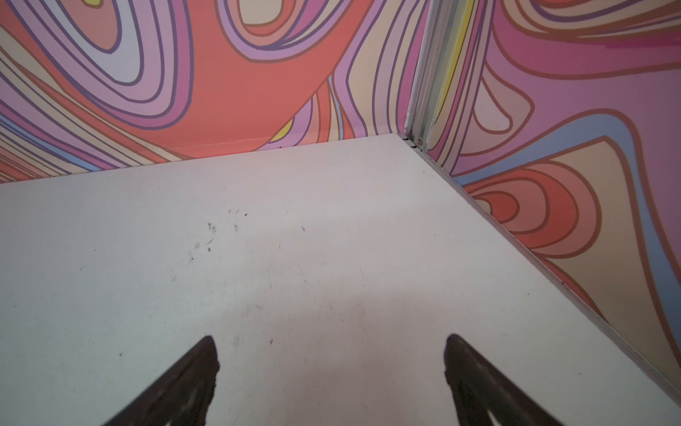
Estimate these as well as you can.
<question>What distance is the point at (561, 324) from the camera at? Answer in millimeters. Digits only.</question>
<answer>186</answer>
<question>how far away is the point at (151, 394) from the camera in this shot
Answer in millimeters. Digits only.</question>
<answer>66</answer>
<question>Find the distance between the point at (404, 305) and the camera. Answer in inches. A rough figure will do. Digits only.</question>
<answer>8</answer>
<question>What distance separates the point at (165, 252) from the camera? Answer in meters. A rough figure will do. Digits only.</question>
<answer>0.24</answer>
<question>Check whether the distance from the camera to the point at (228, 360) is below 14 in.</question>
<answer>yes</answer>
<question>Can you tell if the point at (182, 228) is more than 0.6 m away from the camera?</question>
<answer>no</answer>
